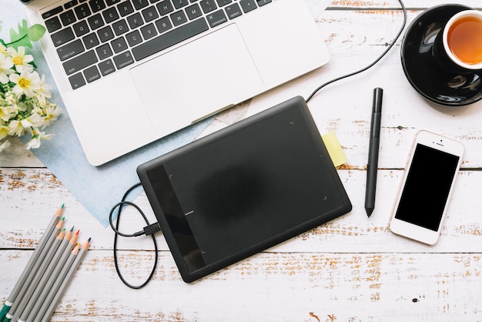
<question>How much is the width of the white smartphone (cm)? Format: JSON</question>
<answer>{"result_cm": 5.6}</answer>
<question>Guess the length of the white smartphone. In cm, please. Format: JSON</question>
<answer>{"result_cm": 12.2}</answer>
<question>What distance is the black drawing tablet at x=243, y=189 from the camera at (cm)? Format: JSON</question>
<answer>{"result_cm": 69.9}</answer>
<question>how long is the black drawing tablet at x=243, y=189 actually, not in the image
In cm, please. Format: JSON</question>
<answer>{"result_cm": 20.2}</answer>
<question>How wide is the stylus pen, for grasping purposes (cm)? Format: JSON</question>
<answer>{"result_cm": 1.1}</answer>
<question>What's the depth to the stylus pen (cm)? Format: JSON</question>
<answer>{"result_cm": 71.7}</answer>
